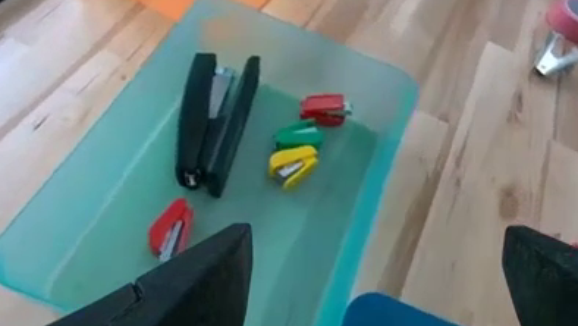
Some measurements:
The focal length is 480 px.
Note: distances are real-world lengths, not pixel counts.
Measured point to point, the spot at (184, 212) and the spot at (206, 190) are 33 millimetres apart.
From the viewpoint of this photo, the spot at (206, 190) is 370 millimetres away.
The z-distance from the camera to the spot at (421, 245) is 370 millimetres.
